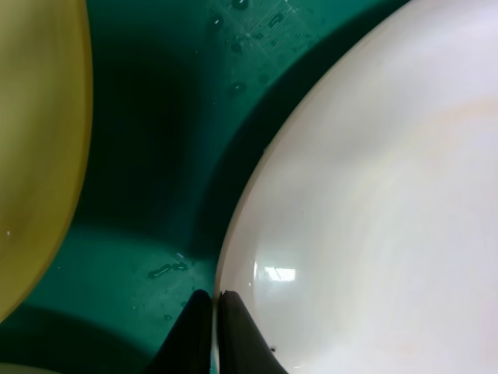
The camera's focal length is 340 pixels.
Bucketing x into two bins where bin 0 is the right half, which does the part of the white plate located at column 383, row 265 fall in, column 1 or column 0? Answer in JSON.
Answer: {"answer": "column 0"}
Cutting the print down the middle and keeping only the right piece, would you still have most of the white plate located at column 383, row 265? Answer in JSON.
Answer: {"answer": "yes"}
